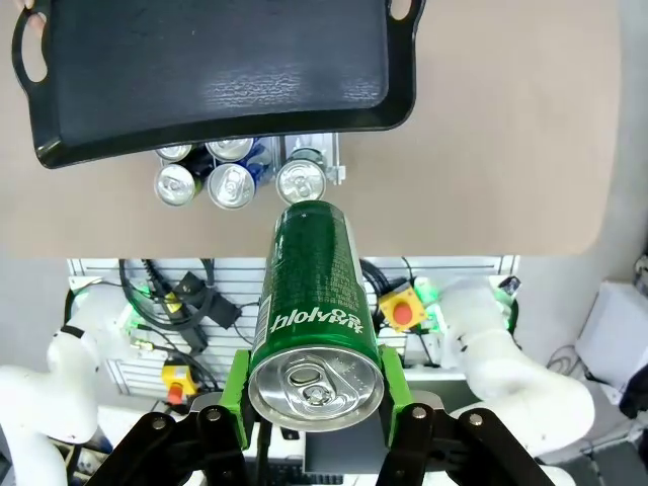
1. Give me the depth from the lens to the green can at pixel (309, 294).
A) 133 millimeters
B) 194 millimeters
A
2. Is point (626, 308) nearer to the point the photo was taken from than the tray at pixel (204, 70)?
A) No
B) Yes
A
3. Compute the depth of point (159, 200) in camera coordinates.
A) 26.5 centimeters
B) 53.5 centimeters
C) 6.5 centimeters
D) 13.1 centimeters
B
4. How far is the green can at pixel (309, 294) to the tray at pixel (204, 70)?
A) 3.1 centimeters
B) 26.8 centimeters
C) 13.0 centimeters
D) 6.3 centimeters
B
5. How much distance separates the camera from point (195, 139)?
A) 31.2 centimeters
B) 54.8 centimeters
A
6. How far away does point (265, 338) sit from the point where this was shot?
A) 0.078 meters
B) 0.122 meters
B
